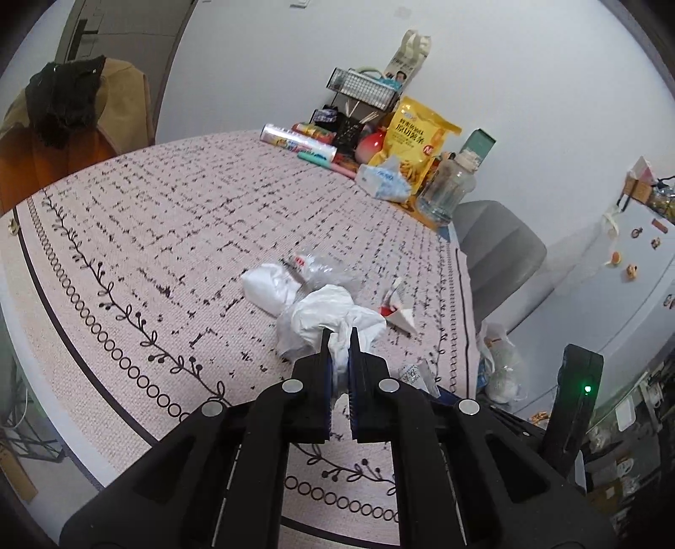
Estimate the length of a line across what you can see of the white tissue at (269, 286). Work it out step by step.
True size: about 4.5 cm
Endpoints: (253, 303), (286, 270)
Apparent size = sqrt((286 - 253)^2 + (303 - 270)^2) = 47 px
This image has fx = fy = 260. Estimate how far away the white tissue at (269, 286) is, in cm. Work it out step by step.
Depth = focal length * true size / apparent size = 260 * 4.5 / 47 = 24.9 cm
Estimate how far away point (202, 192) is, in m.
0.337
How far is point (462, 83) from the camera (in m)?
0.756
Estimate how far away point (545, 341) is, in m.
0.888
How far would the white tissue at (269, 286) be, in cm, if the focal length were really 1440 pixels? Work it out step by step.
Depth = focal length * true size / apparent size = 1440 * 4.5 / 47 = 137.9 cm
